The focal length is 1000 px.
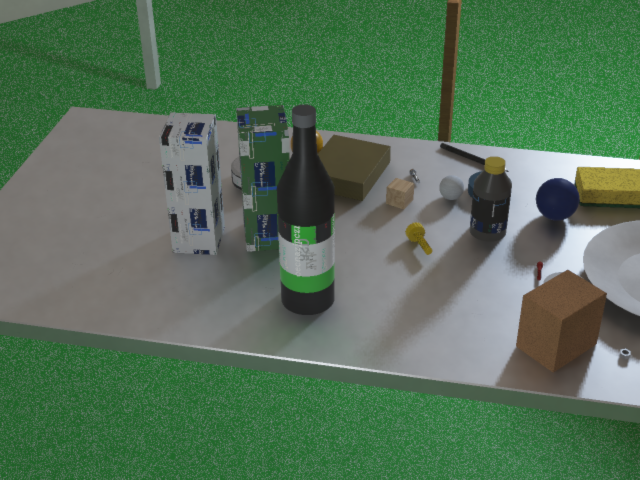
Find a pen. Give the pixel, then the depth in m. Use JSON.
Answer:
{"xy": [464, 154], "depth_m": 1.717}

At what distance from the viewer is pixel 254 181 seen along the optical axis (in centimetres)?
143.5

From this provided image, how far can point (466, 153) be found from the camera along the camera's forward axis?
1.72m

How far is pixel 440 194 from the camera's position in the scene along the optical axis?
163.0cm

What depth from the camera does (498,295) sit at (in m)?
1.42

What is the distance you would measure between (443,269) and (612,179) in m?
0.35

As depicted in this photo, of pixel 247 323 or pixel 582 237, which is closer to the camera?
pixel 247 323

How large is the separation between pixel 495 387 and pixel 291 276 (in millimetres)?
308

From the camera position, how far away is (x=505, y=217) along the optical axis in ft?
4.94

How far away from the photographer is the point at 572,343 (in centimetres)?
128.2

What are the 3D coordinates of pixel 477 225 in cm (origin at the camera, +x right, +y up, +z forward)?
(24.0, 2.2, 151.5)

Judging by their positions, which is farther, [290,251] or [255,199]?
[255,199]

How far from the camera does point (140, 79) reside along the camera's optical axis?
3762 mm

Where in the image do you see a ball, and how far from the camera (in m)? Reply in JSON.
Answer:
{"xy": [557, 199], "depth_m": 1.522}

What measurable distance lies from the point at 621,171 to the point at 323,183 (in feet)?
1.95

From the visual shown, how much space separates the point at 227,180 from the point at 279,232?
14.28 inches

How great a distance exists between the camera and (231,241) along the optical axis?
1.53 metres

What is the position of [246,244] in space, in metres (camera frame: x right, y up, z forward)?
(-0.111, -0.007, 1.498)

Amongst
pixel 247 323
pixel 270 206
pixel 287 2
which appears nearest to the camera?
pixel 247 323
